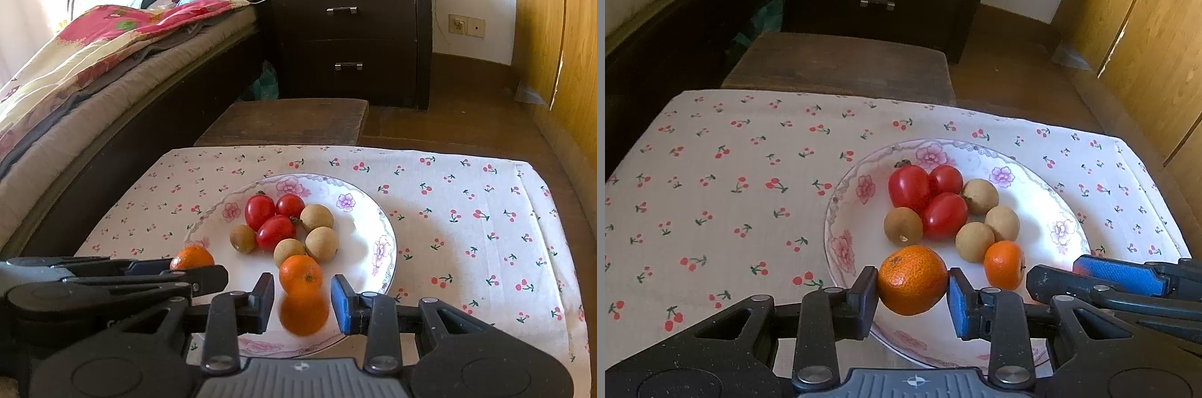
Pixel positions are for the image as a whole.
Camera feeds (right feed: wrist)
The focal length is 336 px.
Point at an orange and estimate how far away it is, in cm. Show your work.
Position in the image: (911, 281)
Endpoints: (877, 280), (947, 280)
Size in the image = 947 - 877 = 70 px
True size ≈ 2.9 cm
Depth = focal length * true size / size in the image = 336 * 2.9 / 70 = 13.9 cm
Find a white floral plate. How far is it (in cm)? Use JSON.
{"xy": [1033, 182], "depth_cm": 25.8}
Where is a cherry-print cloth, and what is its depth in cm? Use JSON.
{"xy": [714, 209], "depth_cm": 21.3}
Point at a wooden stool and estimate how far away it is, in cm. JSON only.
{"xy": [845, 65], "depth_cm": 37.8}
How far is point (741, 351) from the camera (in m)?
0.063
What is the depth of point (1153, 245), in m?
0.277
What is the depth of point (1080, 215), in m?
0.286
